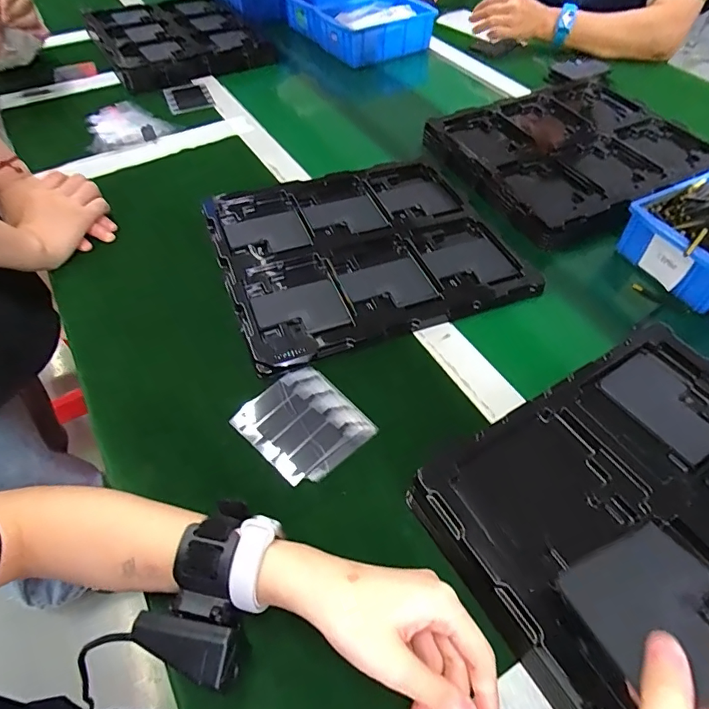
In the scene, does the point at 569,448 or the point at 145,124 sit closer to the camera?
the point at 569,448

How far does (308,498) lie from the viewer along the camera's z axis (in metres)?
0.376

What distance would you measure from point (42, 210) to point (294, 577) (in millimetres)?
498

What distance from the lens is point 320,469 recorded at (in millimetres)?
388

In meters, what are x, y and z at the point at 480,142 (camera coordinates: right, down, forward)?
(0.179, -0.302, 0.666)

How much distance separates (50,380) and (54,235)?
3.297 feet

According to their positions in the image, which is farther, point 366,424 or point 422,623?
point 366,424

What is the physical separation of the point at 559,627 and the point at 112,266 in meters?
0.561

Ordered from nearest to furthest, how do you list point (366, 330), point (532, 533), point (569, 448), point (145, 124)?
point (532, 533), point (569, 448), point (366, 330), point (145, 124)

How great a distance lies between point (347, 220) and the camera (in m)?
0.579

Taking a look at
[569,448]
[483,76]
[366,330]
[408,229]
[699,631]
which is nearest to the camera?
[699,631]

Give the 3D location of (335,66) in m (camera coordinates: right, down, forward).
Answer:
(-0.038, -0.581, 0.944)

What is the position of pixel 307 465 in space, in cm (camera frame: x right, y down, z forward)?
(-3.9, 9.2, 39.0)

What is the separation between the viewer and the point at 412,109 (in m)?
1.006

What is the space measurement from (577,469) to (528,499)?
0.155 ft

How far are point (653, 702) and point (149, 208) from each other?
0.677 m

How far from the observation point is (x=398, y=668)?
0.829 ft

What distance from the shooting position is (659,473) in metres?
0.344

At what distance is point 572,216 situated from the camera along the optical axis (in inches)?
21.55

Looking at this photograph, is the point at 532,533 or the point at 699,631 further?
the point at 532,533

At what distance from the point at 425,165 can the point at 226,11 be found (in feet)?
1.977

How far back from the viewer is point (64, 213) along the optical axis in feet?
1.760

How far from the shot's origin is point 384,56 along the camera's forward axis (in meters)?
0.881
